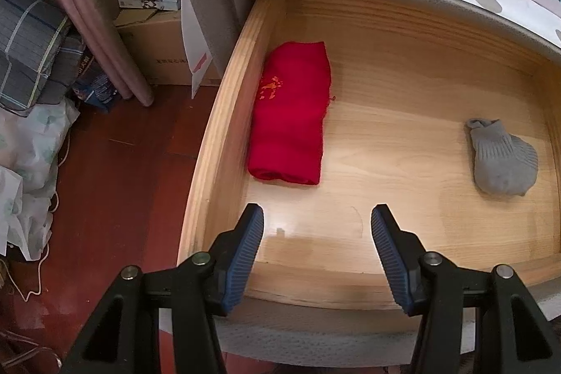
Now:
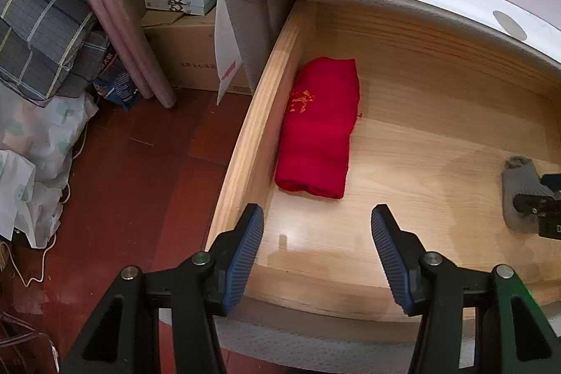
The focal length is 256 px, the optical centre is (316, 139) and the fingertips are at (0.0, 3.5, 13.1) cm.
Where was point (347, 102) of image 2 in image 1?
[318, 86]
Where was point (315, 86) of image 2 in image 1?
[283, 72]
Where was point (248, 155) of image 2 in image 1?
[216, 146]
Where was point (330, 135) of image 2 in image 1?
[302, 121]
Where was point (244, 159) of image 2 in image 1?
[211, 150]
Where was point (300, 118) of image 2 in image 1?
[270, 105]
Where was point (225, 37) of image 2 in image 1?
[191, 30]
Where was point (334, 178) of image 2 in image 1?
[308, 164]
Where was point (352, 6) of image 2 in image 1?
out of view
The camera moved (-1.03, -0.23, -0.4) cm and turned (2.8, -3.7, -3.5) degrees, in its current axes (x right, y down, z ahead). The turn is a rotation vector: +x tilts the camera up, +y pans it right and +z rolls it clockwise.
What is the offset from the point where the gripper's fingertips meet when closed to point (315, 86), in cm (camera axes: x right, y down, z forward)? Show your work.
Same point in image 1: (283, 72)
Lens distortion: too large to triangulate
Estimated depth: about 21.8 cm
Right of the camera = (x - centre x) * depth / focal length = (315 - 316) * 21.8 / 256 = -0.1 cm
Down from the camera = (y - centre y) * depth / focal length = (86 - 139) * 21.8 / 256 = -4.5 cm
Offset = (right, down, depth) - fingertips = (-0.1, -4.5, 21.8) - (0.0, 3.5, 13.1) = (-0.1, -8.0, 8.7) cm
If I closed now, would that point be between the fingertips? no
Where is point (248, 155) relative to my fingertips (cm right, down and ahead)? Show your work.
Same point in image 1: (216, 146)
Lens distortion: too large to triangulate
Estimated depth: about 16.0 cm
Right of the camera: about -4.4 cm
Down from the camera: about 1.0 cm
Offset = (right, down, depth) - fingertips = (-4.4, 1.0, 16.0) - (0.0, 3.5, 13.1) = (-4.4, -2.5, 2.9) cm
If I closed now, would that point be between the fingertips? no
